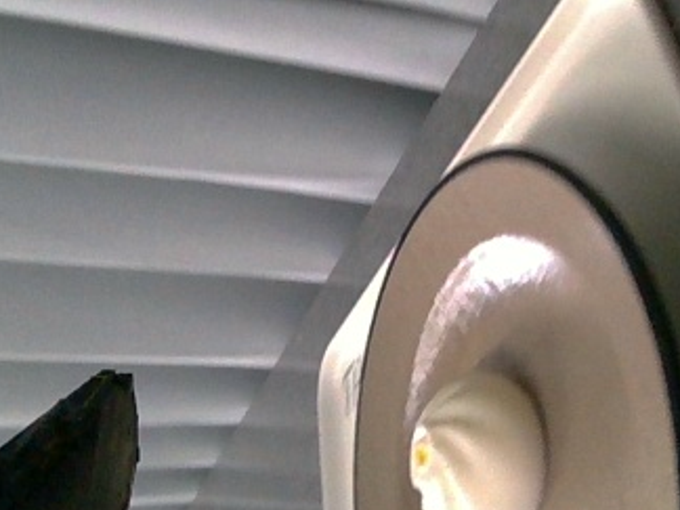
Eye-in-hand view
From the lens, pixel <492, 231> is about 30.5 centimetres away.
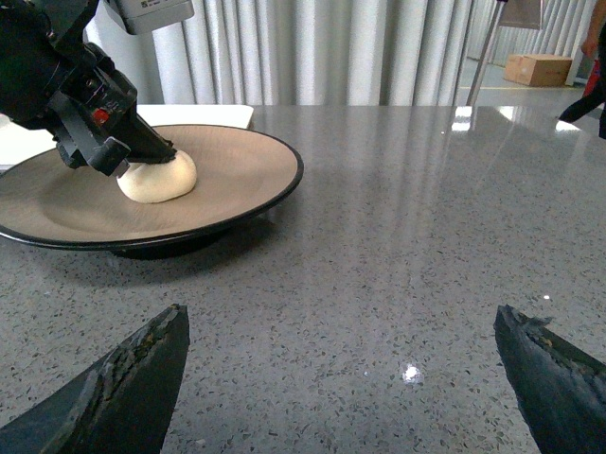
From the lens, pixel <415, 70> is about 68.7 centimetres away.
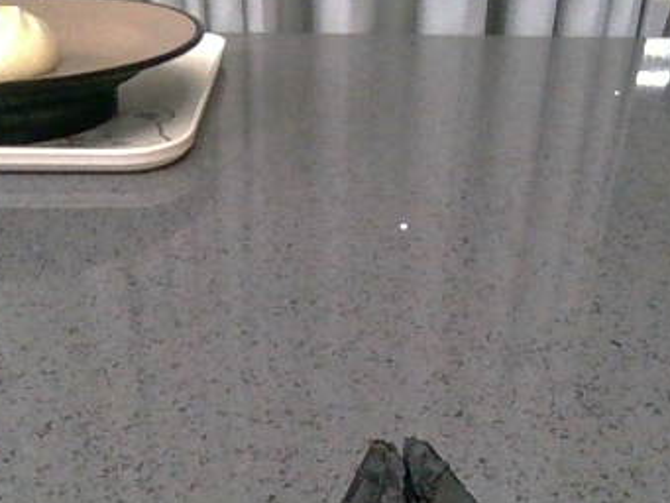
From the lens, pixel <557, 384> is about 25.9 centimetres away.
